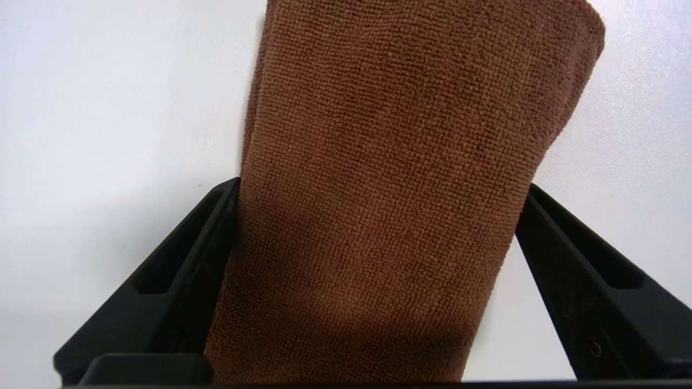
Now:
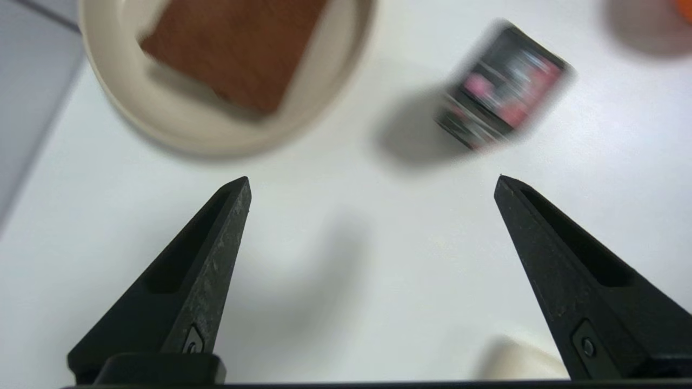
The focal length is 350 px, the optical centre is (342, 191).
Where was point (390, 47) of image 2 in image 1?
out of view
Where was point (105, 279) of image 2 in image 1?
[93, 260]
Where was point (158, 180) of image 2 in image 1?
[108, 46]
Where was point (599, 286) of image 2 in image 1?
on the gripper
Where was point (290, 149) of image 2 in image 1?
out of view
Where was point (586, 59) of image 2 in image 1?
out of view
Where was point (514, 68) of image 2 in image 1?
out of view
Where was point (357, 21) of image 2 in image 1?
out of view
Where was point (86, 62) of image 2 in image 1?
out of view
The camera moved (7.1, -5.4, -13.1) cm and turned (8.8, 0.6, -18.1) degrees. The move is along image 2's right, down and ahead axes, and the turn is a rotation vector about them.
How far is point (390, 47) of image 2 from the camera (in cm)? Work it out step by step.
Same point in image 1: out of view, so can't triangulate
Estimated depth ≈ 24.8 cm
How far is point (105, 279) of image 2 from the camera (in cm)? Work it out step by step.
Same point in image 1: (93, 260)
Lens distortion: small
Without the rotation = (93, 260) rotated by (-8.8, -0.6, 18.1) degrees = (63, 232)
Disparity in y = 232 - 279 = -47 px
Pixels from centre = 232 - 191 = 41 px
Depth = (focal length × move down - pixels from centre × move ahead) / disparity = (350 × (-5.4) - 41 × (-13.1)) / (-47) = (-1890 - (-537.1)) / (-47) = -1352.9 / (-47) = 28.8 cm
